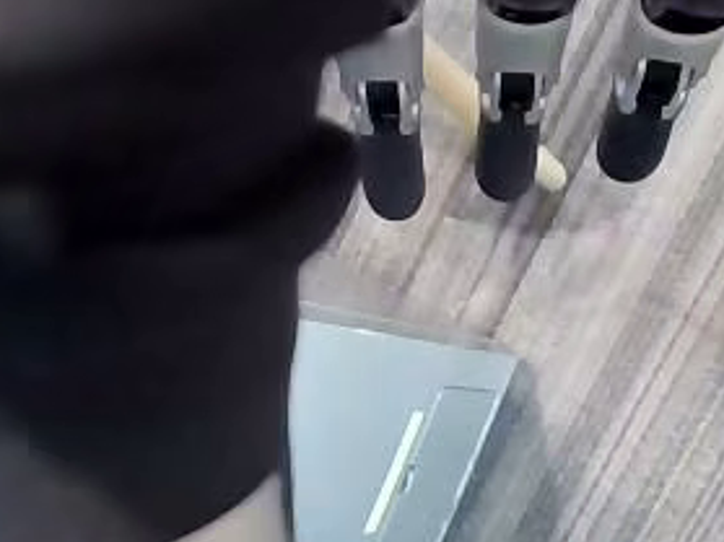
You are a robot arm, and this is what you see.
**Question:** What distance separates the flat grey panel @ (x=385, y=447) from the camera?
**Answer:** 51.4 centimetres

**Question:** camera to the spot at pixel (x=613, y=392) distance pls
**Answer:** 59.5 centimetres

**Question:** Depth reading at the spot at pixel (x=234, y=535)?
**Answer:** 7.0 centimetres

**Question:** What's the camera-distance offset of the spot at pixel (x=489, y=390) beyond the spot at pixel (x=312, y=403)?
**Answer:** 15.9 centimetres

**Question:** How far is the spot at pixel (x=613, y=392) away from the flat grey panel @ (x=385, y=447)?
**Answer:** 20.0 centimetres

